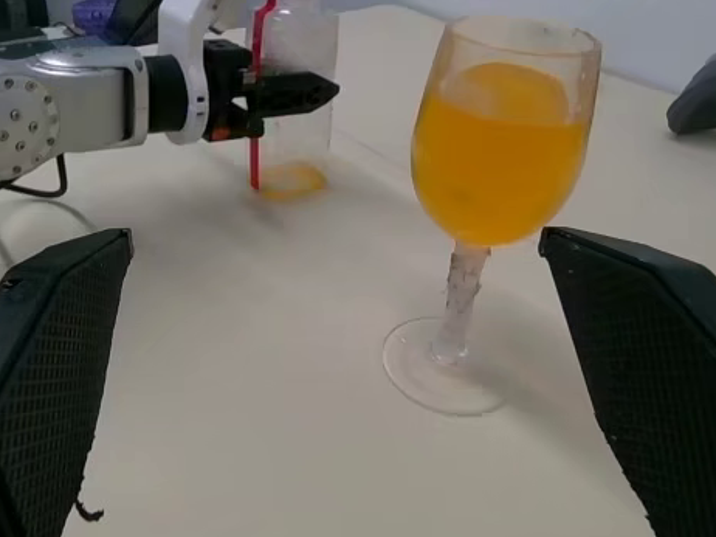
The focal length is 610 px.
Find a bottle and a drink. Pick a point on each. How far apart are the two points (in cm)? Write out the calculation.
Bottle: at (292, 34), depth ≈ 38.0 cm
Drink: at (498, 135), depth ≈ 21.8 cm
Gap in the image plane ≈ 10.4 cm
Depth gap = 38.0 - 21.8 = 16.2 cm
Distance = √(gap in the image plane² + depth gap²) = √(10.4² + 16.2²) = 19.3 cm
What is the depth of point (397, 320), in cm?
33.2
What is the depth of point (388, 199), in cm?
43.7
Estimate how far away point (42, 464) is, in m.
0.067
